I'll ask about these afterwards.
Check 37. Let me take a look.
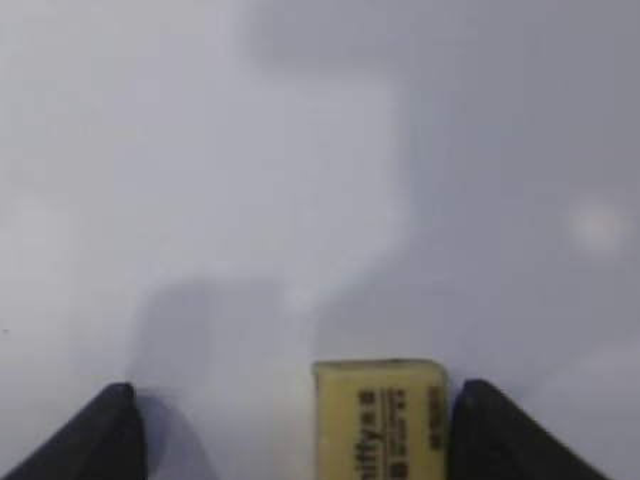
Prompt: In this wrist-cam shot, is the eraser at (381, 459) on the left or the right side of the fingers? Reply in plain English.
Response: To bring the tool in line with the eraser at (381, 459), nudge it right.

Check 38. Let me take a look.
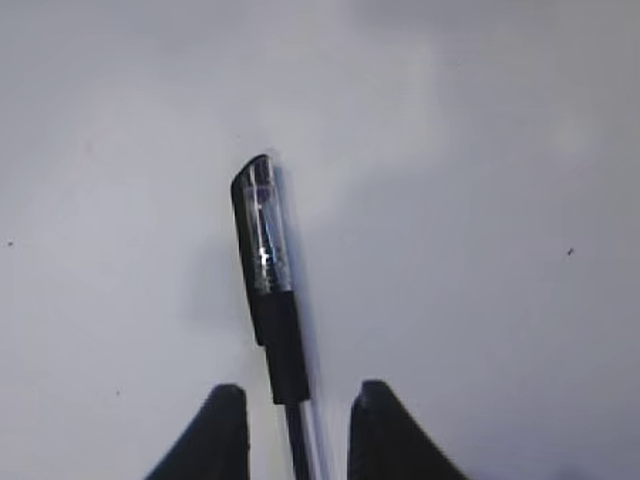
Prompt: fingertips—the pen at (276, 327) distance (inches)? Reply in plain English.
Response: The Euclidean distance from the gripper fingertips to the pen at (276, 327) is 2.7 in.

